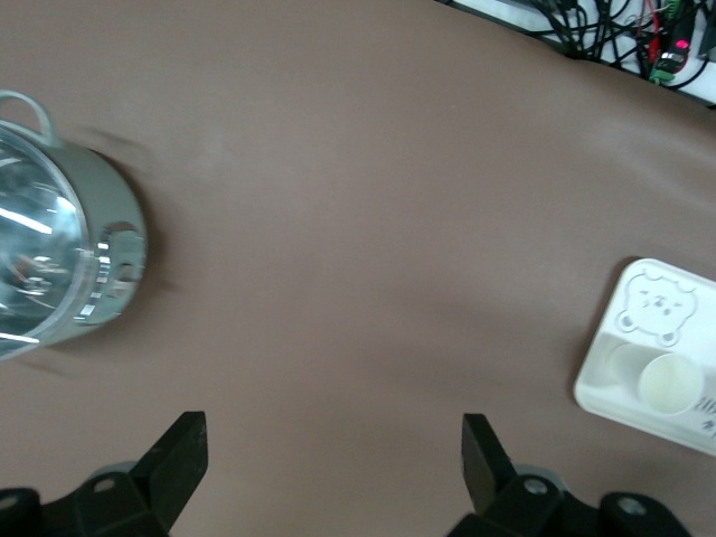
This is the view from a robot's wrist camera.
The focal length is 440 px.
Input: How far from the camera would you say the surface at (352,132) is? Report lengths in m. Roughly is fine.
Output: 0.56 m
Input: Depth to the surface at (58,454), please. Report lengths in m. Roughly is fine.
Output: 0.59 m
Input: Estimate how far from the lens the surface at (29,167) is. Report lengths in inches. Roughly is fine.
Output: 19 in
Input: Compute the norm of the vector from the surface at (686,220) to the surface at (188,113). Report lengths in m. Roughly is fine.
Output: 0.67 m
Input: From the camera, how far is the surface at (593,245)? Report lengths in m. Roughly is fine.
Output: 0.58 m
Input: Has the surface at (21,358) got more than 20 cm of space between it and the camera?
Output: Yep
